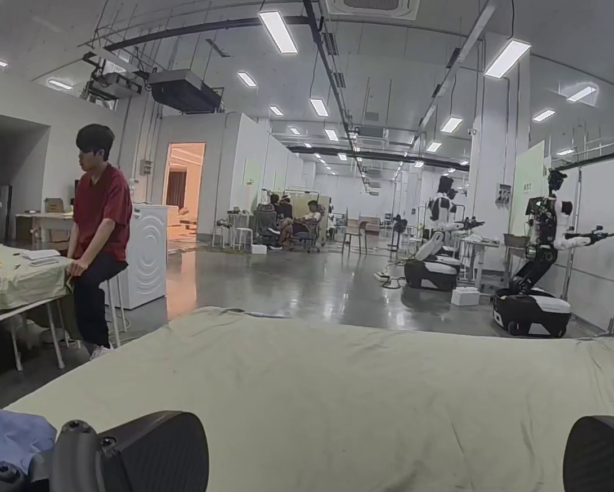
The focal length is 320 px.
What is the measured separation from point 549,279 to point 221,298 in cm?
395.5

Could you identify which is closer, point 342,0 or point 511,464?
point 511,464

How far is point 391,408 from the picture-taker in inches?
23.51

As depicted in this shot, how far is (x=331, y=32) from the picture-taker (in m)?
6.645

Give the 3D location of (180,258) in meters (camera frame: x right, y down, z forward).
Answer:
(-2.195, 0.198, 5.355)

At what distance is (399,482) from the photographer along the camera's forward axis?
38.0 cm

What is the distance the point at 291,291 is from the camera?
12.294 feet

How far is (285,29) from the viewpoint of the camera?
396.2 centimetres

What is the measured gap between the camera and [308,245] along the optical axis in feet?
23.899

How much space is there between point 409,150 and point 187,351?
8.379m

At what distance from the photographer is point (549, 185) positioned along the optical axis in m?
2.302

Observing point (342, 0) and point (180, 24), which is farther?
point (180, 24)

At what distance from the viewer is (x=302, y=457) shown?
0.450 metres

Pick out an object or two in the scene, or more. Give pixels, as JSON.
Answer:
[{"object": "crumpled blue short-sleeved shirt", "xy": [0, 442]}]

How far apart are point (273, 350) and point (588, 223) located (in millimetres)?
3525

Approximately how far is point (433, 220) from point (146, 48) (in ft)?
25.130

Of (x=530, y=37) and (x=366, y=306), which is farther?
(x=530, y=37)

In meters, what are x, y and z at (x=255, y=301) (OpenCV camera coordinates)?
(-0.524, 0.547, 3.183)
